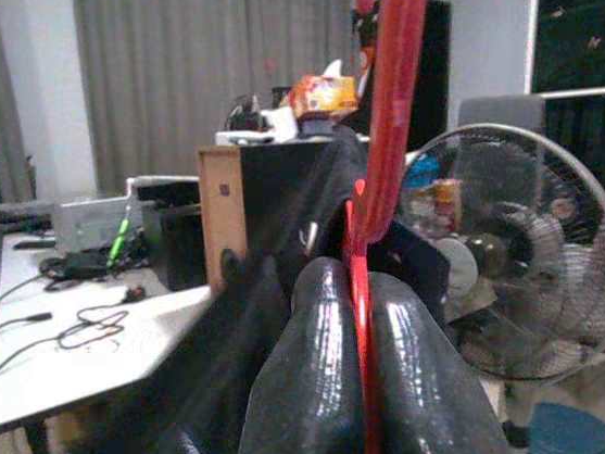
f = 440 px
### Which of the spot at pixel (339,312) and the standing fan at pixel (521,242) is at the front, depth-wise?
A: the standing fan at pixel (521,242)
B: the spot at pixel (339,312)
B

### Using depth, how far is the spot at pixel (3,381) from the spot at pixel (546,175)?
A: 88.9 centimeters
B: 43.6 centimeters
A

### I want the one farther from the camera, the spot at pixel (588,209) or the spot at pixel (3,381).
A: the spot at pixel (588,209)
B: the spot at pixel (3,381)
B

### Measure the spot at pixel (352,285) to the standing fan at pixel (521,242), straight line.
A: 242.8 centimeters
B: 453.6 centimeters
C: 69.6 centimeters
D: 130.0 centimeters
C

